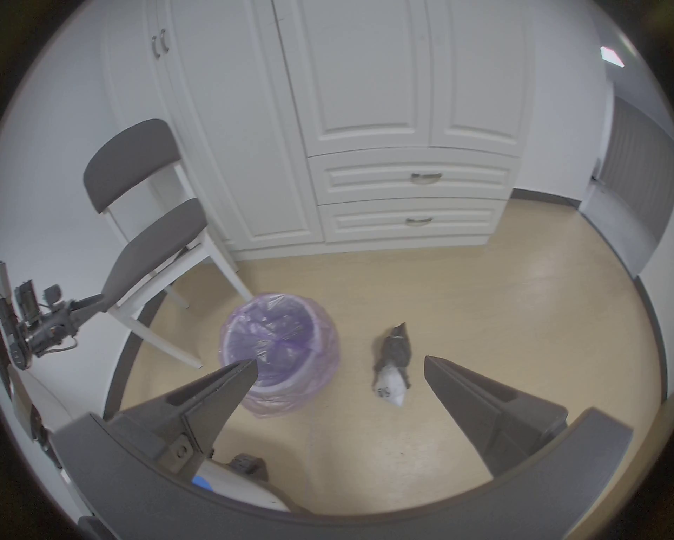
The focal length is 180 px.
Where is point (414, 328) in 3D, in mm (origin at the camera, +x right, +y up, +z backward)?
(261, -195, -565)

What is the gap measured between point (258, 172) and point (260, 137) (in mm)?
123

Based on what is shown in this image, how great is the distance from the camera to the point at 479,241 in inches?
29.18

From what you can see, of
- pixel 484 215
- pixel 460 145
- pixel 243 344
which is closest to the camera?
pixel 243 344

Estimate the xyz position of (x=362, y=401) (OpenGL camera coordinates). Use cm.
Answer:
(7.3, -36.8, -44.3)

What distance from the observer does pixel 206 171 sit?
0.554m

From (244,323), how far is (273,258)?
54.7 centimetres

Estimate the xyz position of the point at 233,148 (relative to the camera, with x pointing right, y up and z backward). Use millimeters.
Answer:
(-351, 416, -499)

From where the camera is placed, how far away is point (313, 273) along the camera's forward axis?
2.636 feet

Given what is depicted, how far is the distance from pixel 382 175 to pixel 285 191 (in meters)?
0.351

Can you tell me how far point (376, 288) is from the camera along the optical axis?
2.294 feet

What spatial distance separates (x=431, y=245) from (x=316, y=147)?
0.638m

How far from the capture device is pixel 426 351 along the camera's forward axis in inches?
19.96

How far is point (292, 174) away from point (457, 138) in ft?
1.849

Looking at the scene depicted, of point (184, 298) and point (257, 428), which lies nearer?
point (257, 428)

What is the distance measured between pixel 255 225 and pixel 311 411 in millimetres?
734

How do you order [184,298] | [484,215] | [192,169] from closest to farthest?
[192,169]
[484,215]
[184,298]

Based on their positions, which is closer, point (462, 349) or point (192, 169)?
point (462, 349)

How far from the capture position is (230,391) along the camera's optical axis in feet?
0.208

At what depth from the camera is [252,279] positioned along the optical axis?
834mm

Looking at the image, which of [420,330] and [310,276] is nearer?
[420,330]

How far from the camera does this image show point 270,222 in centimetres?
73.8

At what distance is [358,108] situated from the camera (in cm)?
41.3
